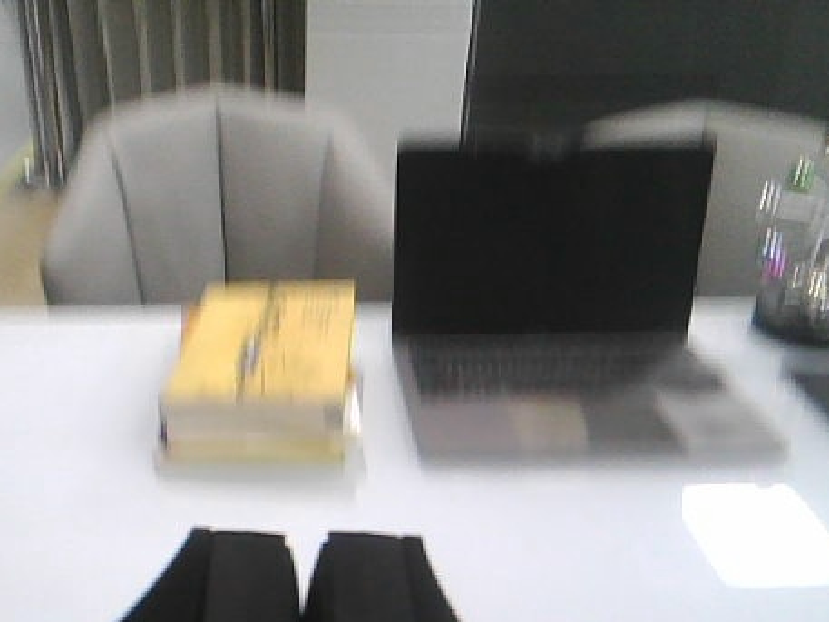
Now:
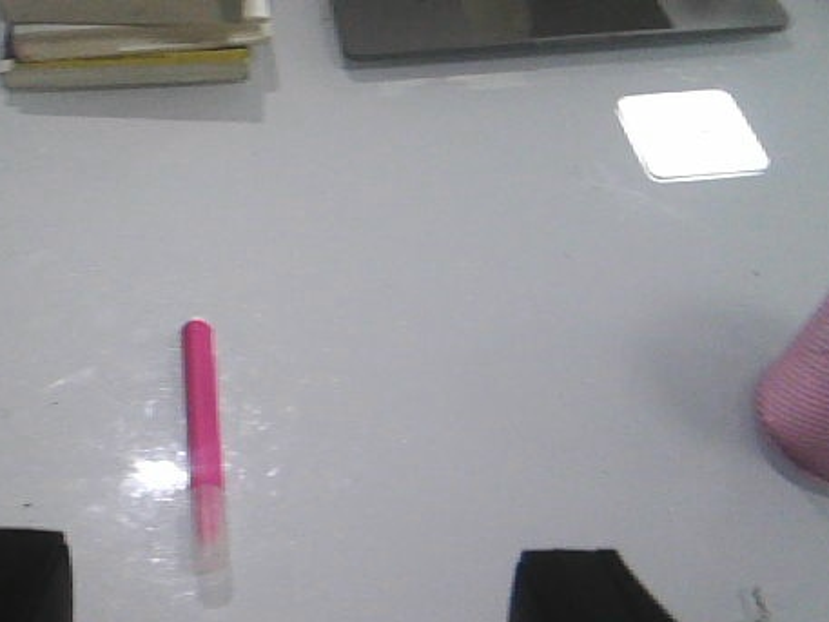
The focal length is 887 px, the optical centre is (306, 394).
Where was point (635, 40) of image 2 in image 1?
[661, 455]
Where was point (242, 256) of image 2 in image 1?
hidden
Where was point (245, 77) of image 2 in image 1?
[342, 468]
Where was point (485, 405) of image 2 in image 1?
out of view
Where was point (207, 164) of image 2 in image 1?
[309, 531]
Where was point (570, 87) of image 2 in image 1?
[608, 489]
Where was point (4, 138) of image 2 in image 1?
[150, 504]
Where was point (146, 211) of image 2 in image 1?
hidden
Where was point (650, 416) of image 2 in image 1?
out of view
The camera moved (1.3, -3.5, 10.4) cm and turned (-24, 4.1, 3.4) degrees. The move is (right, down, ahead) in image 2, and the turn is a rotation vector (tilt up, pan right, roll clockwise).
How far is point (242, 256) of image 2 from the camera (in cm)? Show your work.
Same point in image 1: hidden, so can't triangulate
Depth by eye: about 48.4 cm
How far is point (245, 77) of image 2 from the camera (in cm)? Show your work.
Same point in image 1: (342, 468)
Lens distortion: small
Corrected for the turn = (342, 468) rotated by (24, -4.1, -3.4) degrees = (271, 84)
Parallax in x = 271 - 245 = 26 px
Pixels from centre = 271 - 306 = -35 px
Depth = (focal length * move right - pixels from centre * move ahead) / parallax = (887 * 1.3 - (-35) * 10.4) / 26 = (1153.1 - (-364)) / 26 = 1517.1 / 26 = 58.3 cm
